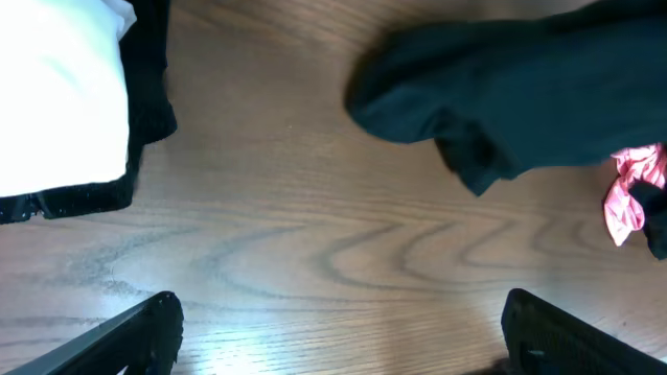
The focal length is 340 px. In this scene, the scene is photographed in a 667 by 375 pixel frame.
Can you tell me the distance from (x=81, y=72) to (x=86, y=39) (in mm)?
18

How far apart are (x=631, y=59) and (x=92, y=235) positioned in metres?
0.46

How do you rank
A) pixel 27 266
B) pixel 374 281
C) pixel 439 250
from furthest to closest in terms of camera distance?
pixel 439 250 > pixel 374 281 > pixel 27 266

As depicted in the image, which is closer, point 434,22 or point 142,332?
point 142,332

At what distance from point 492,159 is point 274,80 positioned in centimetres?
25.3

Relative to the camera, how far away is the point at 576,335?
6.7cm

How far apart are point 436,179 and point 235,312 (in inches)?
10.61

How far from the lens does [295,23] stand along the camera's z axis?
1.105 ft

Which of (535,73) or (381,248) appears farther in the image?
(381,248)

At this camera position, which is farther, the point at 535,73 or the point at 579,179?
the point at 579,179

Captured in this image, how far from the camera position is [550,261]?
505 millimetres

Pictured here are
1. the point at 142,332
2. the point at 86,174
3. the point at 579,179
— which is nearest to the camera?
the point at 142,332

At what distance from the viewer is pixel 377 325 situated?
0.39m

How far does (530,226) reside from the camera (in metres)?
0.48

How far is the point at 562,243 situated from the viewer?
515 millimetres

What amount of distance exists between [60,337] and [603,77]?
49.6 centimetres

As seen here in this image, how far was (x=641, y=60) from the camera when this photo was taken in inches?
10.63

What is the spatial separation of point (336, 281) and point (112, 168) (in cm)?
23.5

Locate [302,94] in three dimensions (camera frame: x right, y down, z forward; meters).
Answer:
(-0.031, -0.094, 0.342)

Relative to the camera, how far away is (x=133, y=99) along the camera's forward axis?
0.22 metres

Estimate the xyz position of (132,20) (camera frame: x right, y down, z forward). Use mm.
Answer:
(-128, -106, 215)

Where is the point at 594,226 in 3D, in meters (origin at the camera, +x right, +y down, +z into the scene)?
(0.427, 0.063, 0.547)

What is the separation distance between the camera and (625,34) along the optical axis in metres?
0.27
